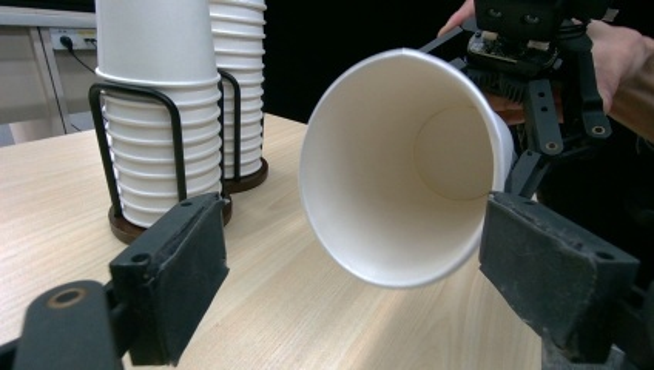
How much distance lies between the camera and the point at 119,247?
10.80 inches

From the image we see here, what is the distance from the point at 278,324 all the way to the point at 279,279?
42 mm

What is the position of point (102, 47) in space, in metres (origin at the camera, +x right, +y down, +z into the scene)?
(-0.155, -0.095, 0.229)

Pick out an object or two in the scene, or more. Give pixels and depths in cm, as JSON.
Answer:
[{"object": "paper cup", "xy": [394, 161], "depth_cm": 19.6}]

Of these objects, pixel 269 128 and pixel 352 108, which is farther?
pixel 269 128

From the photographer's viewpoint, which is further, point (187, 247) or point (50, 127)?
point (50, 127)

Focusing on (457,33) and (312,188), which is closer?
(312,188)

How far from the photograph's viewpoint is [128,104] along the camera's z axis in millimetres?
233

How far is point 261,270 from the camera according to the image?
0.269 metres

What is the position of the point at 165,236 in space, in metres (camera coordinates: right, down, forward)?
(-0.035, 0.011, 0.072)

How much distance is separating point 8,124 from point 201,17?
1.551m

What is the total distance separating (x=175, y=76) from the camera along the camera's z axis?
23.3cm

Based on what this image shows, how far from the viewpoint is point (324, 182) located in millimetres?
169

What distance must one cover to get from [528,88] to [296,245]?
211 mm

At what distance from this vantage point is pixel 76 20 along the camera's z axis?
4.409 feet

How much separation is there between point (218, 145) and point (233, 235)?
0.268 feet

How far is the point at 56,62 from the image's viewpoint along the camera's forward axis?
135.6 cm

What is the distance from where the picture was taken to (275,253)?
0.288m
